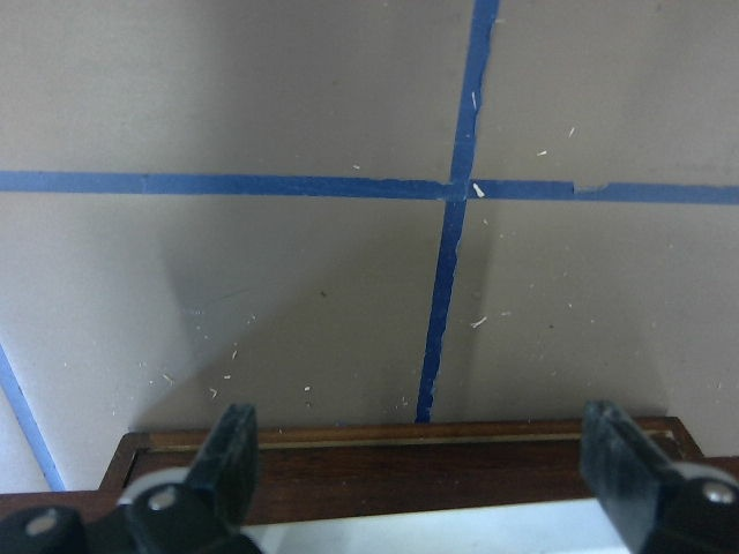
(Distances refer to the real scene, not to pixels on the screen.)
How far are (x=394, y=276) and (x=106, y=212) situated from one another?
14.0cm

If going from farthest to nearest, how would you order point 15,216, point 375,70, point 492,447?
point 492,447 > point 15,216 > point 375,70

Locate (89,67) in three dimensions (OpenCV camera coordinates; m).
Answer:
(-0.115, -0.083, 0.215)

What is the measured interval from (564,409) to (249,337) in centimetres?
19.9

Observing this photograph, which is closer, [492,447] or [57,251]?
[57,251]

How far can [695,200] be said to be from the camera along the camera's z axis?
26.3 cm

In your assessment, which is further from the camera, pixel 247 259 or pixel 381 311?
pixel 381 311

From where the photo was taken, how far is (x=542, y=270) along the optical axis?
281mm

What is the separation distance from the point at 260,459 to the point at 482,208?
19.2 centimetres

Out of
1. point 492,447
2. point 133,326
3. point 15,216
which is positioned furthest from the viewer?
point 492,447

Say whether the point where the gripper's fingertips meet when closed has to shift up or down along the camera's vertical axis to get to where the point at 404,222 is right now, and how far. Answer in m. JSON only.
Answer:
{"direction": "up", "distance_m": 0.064}

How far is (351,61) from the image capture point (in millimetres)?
219

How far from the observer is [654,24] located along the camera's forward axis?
0.712 feet

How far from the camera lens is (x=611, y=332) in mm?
307

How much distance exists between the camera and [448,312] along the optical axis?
11.53 inches

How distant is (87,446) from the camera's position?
0.34 metres

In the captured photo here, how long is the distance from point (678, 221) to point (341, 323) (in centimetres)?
17.9

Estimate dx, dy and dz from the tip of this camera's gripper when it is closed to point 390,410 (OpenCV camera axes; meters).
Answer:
(-0.004, 0.044, 0.174)

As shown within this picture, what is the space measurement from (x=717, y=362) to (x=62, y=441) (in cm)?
40.3

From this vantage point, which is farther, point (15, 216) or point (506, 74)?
point (15, 216)

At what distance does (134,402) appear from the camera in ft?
1.04

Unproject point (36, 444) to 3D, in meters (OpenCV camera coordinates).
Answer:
(-0.213, 0.105, 0.334)

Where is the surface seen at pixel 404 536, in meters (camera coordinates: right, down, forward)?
(0.009, 0.094, 0.194)

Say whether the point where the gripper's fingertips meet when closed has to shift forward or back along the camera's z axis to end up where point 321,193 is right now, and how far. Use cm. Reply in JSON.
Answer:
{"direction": "forward", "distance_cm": 9.1}

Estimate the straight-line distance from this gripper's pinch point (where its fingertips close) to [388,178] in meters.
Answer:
0.12

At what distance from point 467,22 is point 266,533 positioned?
208 mm

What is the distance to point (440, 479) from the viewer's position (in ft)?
1.01
